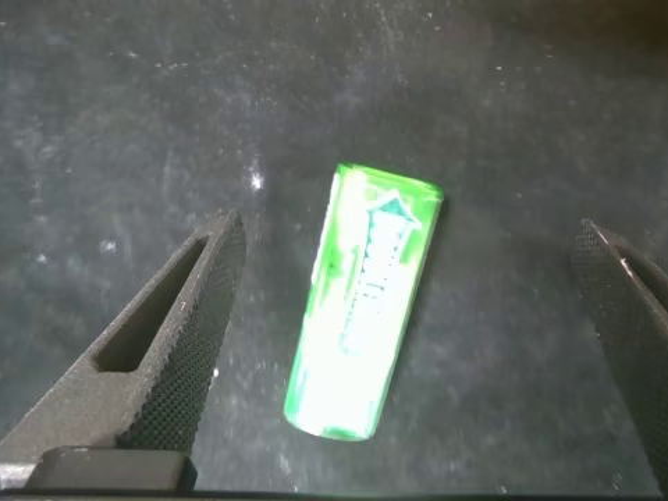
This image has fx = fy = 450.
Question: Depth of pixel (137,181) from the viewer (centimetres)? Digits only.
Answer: 14

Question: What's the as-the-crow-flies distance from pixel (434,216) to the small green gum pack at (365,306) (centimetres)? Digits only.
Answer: 3

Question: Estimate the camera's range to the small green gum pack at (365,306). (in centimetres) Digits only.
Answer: 13

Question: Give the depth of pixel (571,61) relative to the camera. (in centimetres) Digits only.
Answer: 12

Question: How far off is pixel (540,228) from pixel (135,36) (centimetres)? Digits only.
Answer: 13

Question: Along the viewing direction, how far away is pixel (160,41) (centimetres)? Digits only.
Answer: 13

